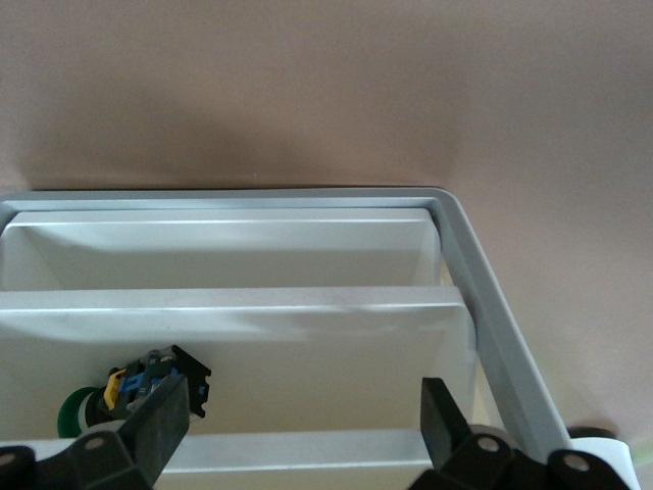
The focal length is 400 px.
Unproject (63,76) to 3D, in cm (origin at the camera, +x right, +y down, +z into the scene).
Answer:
(-13.6, -8.8, 20.0)

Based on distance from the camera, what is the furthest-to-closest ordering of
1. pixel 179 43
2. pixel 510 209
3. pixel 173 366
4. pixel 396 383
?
1. pixel 510 209
2. pixel 396 383
3. pixel 173 366
4. pixel 179 43

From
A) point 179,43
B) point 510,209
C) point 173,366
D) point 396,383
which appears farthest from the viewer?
point 510,209

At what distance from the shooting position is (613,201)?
260 millimetres

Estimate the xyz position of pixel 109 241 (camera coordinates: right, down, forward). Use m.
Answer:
(-0.136, -0.005, 0.243)

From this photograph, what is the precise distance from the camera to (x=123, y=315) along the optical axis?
0.185 m

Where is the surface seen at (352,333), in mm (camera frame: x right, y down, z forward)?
(11, 42, 198)

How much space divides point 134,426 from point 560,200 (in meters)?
0.267

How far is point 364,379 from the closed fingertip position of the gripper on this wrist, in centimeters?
7.3

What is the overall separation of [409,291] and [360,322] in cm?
2.8

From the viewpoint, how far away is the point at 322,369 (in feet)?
0.726

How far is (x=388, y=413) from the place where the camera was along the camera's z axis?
0.258 m

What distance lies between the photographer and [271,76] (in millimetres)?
202

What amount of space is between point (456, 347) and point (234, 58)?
0.589ft

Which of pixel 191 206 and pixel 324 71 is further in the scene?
pixel 191 206

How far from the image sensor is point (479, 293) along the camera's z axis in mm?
187

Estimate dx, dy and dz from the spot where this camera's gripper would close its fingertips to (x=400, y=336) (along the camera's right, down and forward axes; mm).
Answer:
(46, -18, 37)

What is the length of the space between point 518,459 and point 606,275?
26.9cm

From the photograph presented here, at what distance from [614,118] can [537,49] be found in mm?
68

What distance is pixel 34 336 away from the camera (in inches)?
7.68

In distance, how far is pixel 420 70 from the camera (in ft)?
0.659

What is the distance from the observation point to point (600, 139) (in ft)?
0.750

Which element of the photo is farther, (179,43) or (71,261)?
(71,261)

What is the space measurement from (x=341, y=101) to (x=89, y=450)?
0.605ft

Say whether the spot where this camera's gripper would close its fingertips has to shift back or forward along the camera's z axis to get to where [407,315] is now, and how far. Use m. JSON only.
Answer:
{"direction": "forward", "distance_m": 0.026}

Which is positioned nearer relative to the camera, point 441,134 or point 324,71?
point 324,71

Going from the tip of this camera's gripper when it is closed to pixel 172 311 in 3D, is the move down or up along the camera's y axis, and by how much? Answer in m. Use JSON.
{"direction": "up", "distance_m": 0.033}
